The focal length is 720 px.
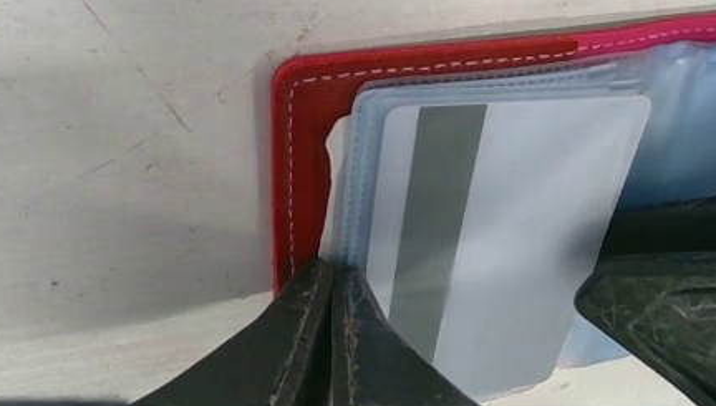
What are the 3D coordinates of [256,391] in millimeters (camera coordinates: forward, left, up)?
(80, 11, -21)

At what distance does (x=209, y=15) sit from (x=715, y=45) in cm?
10.6

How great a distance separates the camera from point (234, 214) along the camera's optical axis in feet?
0.448

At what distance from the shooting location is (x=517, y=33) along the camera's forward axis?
0.443 ft

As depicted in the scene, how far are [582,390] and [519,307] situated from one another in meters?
0.076

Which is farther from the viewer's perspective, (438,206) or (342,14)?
(438,206)

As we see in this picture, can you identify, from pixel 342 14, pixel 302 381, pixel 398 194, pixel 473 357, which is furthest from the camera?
pixel 473 357

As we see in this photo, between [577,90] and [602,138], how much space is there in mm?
13

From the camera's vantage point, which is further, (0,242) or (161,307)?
(161,307)

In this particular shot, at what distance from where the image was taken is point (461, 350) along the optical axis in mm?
172

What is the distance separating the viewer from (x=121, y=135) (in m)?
0.118

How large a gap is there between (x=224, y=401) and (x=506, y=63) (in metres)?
0.086

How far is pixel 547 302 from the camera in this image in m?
0.171

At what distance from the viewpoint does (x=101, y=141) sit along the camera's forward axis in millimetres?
118

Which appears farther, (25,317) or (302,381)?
(25,317)

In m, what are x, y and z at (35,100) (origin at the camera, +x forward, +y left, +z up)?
(0.110, 0.050, 0.016)

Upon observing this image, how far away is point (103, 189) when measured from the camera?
0.124 m

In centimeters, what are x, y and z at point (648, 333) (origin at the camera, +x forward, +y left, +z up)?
(14.7, -6.0, -2.7)

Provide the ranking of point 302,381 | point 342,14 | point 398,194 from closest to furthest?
point 302,381
point 342,14
point 398,194

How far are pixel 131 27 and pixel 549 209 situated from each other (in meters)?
0.092

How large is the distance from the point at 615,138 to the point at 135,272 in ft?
0.329

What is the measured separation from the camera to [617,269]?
0.476 ft

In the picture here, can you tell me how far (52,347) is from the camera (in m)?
0.140
